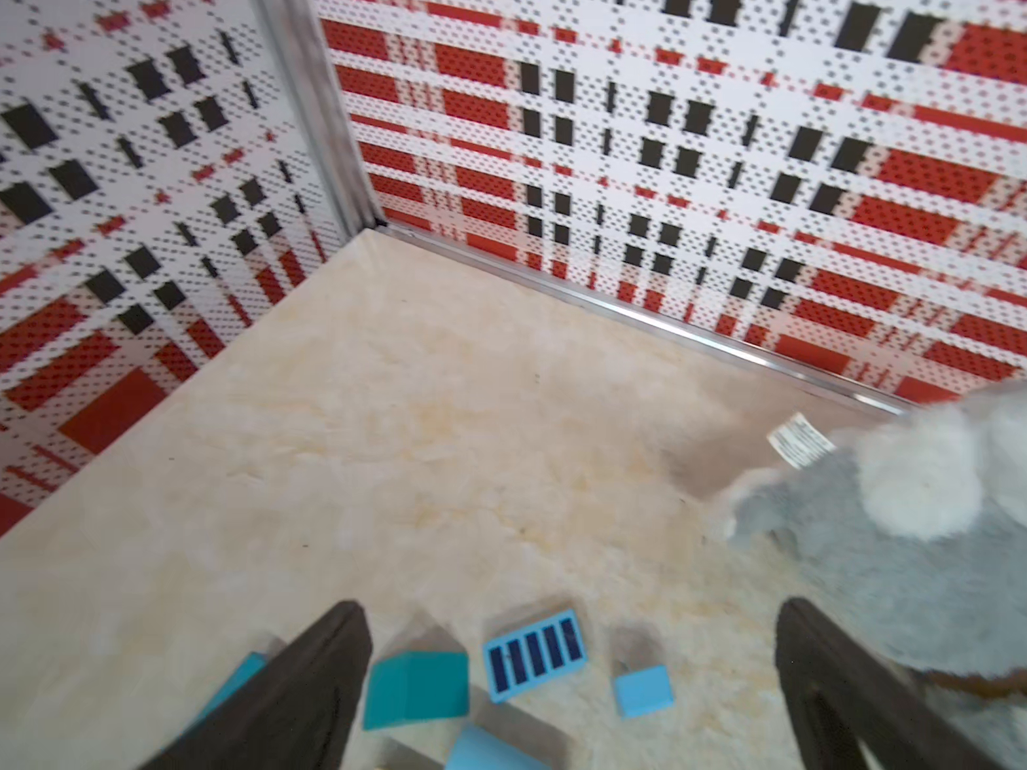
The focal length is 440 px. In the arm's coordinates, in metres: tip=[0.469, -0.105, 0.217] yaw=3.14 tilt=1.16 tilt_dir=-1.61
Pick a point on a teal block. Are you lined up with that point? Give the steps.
Teal block: pixel (419, 683)
Going straight down, the gripper lands at: (540, 709)
Gap right in the picture: about -0.066 m
Gap up in the picture: about 0.010 m
Picture right, in the arm's axes = (cos(yaw), sin(yaw)) = (cos(3.14), sin(3.14)) = (-1.000, 0.002)
Picture up, in the arm's axes = (-sin(yaw), cos(yaw)) = (-0.002, -1.000)
Move = gap right * picture right + gap up * picture up = -0.066 * (-1.000, 0.002) + 0.010 * (-0.002, -1.000) = (0.066, -0.010) m
Target = tip + move = (0.469, -0.105) + (0.066, -0.010) = (0.535, -0.115) m
Length of the move = sqrt(0.066^2 + (-0.010)^2) = 0.067 m
Lined up (within 0.02 m)? 0.067 >= 0.02, so no
